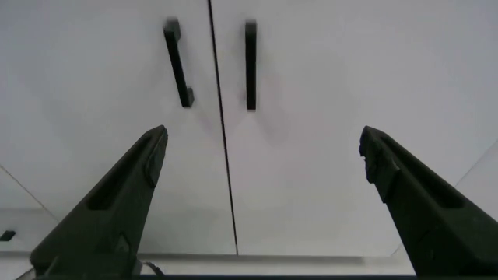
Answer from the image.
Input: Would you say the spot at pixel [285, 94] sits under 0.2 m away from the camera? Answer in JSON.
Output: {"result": false}
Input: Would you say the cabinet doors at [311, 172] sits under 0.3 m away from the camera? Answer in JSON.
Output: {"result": false}
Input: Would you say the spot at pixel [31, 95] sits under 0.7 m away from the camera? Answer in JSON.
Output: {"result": true}
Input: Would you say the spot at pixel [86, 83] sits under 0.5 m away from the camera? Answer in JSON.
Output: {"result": true}
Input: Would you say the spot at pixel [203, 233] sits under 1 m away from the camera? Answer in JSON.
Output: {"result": true}
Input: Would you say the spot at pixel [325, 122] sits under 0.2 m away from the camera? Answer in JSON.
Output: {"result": false}
